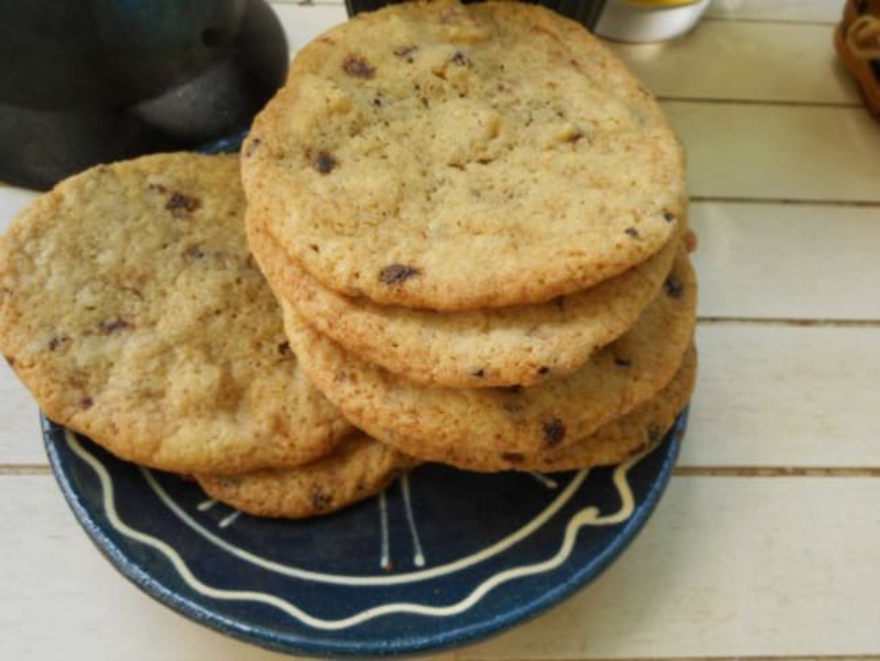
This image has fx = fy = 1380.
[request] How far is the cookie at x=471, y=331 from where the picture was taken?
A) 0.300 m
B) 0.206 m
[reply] A
